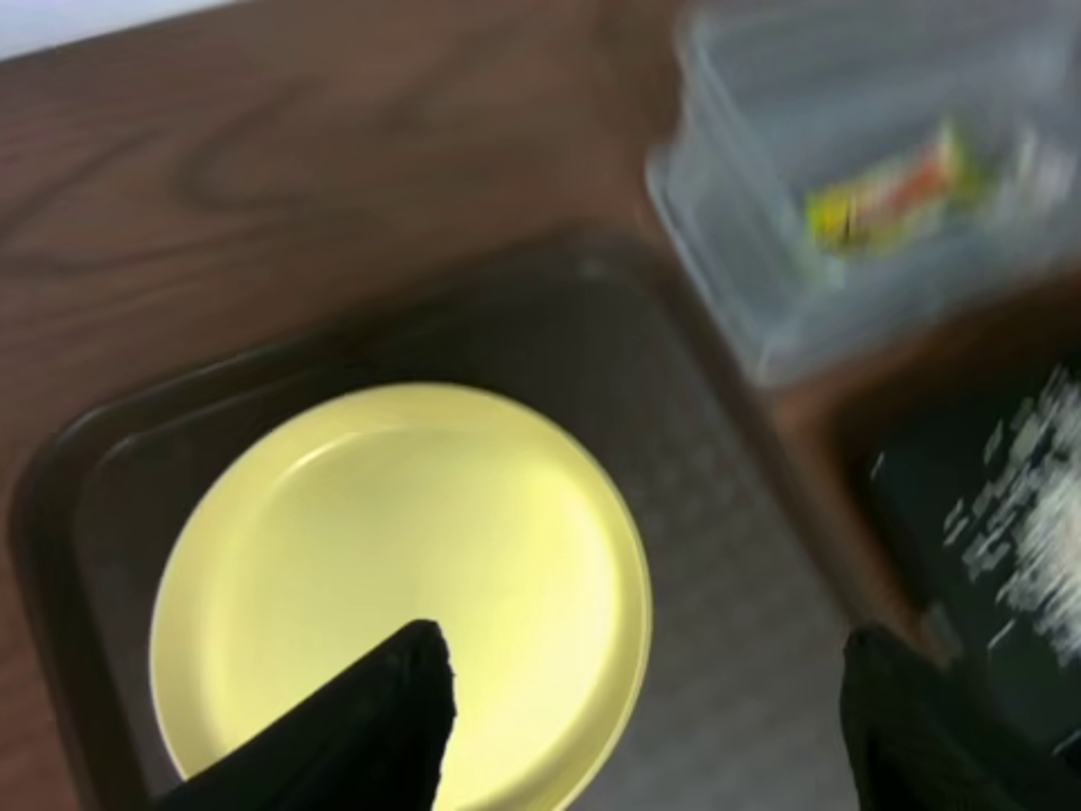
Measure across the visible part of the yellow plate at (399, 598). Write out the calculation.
Real size ≈ 19.1 cm
Opposite edges: (168, 560), (650, 624)
Size in pixels = √((650 - 168)² + (624 - 560)²) = 486 px
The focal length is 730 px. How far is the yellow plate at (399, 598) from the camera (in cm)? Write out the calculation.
Distance = focal length × real size / size in pixels = 730 × 19.1 / 486 = 28.7 cm
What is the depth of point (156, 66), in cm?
37.2
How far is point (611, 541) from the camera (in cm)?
32.2
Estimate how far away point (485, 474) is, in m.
0.326
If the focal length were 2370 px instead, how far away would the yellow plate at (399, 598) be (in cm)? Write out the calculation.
Distance = focal length × real size / size in pixels = 2370 × 19.1 / 486 = 93.1 cm
